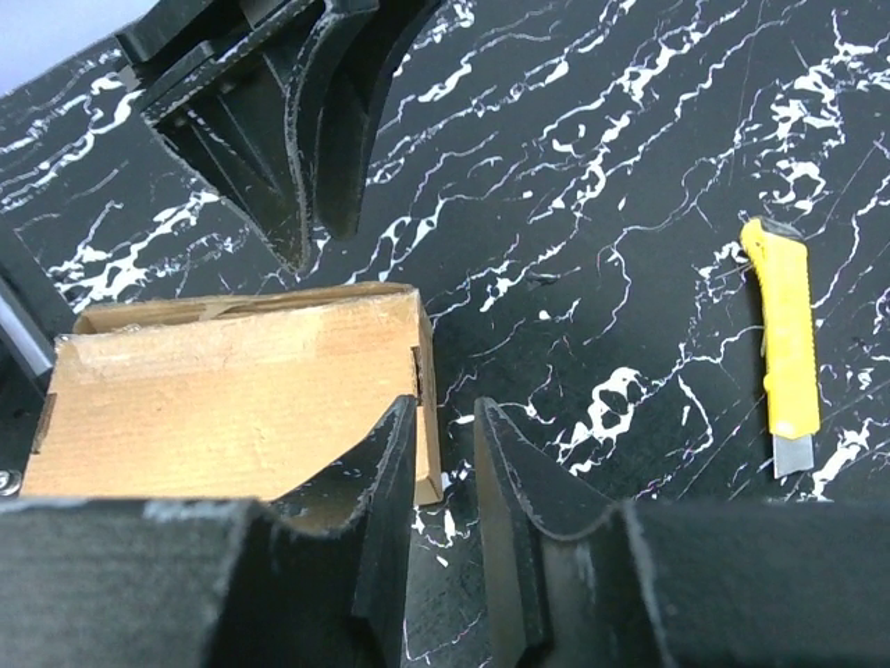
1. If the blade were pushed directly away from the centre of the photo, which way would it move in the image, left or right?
right
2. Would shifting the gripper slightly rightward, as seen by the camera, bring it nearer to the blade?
yes
